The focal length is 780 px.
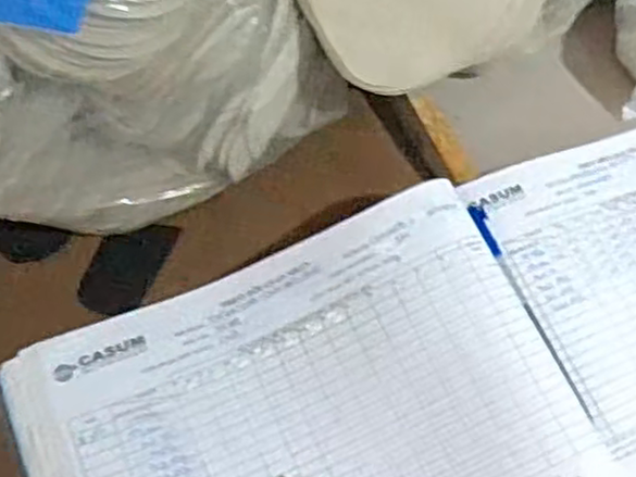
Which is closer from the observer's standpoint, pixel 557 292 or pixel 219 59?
pixel 219 59

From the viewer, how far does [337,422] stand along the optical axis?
0.412m

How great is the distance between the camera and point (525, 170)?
483 mm

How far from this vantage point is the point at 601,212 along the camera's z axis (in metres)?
0.479

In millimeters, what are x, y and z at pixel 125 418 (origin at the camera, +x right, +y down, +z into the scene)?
(-102, 96, 412)

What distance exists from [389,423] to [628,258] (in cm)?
18.3

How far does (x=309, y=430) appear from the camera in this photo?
1.350ft

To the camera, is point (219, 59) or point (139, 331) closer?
point (219, 59)

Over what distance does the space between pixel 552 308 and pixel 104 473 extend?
262 mm

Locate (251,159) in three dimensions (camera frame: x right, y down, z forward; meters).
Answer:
(-0.038, -0.045, 0.451)

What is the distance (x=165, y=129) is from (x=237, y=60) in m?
0.053

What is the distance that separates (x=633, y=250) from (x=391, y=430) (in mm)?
191

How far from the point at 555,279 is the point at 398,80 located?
14.8 centimetres

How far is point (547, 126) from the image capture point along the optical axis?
0.559 m

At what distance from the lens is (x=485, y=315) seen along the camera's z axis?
16.46 inches

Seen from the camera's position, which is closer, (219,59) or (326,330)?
(219,59)

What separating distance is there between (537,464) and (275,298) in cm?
16.7

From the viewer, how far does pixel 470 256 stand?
43.3cm

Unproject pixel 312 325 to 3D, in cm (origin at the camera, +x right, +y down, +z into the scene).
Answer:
(-0.3, 4.9, 43.3)

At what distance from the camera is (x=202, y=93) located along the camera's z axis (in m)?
0.395

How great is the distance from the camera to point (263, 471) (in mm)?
404
